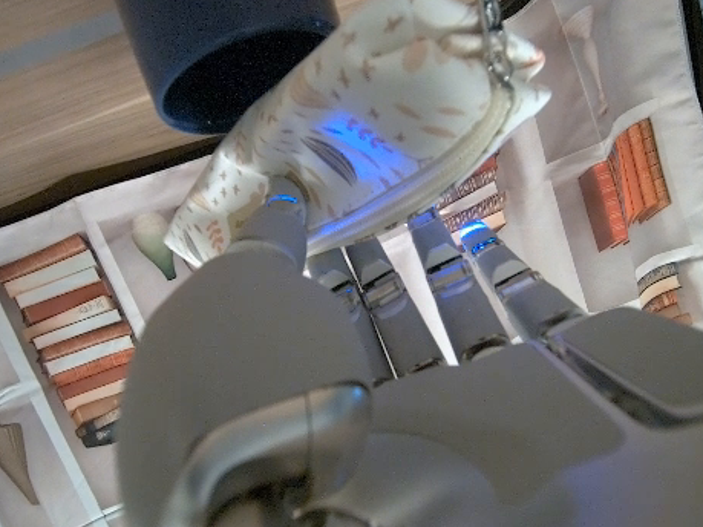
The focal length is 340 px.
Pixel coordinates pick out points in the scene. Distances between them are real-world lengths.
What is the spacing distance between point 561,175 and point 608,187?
5.4cm

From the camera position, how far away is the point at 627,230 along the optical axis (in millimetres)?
452

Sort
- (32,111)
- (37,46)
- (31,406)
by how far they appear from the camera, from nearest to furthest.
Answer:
(37,46)
(32,111)
(31,406)

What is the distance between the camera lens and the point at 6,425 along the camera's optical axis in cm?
43.6

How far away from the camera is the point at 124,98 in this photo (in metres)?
0.311

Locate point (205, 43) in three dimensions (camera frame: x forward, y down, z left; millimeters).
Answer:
(108, -63, 46)

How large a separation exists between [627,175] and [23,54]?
0.675 meters

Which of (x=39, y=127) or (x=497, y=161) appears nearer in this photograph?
(x=39, y=127)

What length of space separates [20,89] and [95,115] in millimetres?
69

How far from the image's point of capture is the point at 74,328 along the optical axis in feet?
1.432

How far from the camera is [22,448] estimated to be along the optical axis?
44.2cm

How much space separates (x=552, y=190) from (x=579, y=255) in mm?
90

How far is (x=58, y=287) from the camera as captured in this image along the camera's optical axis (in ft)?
1.412

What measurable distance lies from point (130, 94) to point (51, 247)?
25.0 centimetres

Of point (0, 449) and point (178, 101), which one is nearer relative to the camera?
point (178, 101)

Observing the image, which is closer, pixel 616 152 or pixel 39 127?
pixel 39 127

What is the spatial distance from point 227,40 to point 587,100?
0.461m

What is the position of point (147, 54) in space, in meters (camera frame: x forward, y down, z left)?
(0.120, -0.067, 0.071)

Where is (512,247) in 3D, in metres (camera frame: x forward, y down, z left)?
(0.513, -0.021, -0.237)

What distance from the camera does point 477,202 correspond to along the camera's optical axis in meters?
0.483

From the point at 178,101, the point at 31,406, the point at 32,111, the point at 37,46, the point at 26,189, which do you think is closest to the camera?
the point at 178,101

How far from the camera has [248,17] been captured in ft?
0.354

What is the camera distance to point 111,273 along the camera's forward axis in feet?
1.393
